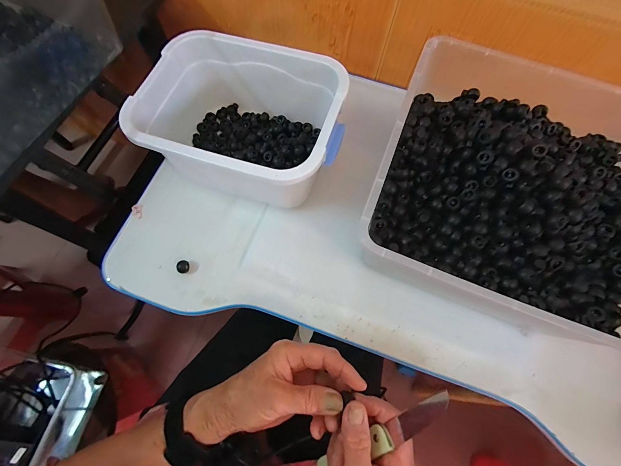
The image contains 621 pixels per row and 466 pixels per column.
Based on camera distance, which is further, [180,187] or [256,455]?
[180,187]

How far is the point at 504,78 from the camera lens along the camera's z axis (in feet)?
1.233

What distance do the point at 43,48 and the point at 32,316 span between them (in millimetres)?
892

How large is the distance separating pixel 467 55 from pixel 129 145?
4.218 feet

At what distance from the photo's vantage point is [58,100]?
1.237 feet

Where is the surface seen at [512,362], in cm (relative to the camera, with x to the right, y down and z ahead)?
(25.7, 16.5, 38.6)

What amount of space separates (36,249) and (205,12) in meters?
1.306

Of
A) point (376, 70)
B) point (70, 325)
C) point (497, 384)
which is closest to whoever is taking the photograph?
point (497, 384)

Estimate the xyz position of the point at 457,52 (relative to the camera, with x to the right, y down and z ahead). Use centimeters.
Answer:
(18.4, -22.7, 37.0)

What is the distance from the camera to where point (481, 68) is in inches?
14.83

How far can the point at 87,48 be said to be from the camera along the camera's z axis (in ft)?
1.293

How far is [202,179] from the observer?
452mm

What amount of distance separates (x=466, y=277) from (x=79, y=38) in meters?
0.585

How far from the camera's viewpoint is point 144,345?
0.990m

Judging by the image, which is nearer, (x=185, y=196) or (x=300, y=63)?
(x=300, y=63)

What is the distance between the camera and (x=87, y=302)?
1045 mm

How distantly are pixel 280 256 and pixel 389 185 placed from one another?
0.179m

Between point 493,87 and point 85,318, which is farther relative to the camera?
point 85,318

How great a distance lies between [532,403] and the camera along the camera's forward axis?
378 millimetres

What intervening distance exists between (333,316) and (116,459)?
0.881 ft

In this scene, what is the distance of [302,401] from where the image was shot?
266mm

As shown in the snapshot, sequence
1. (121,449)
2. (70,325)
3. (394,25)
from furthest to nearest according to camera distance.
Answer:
(70,325)
(394,25)
(121,449)

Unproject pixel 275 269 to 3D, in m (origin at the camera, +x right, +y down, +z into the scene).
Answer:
(-0.050, 0.051, 0.412)
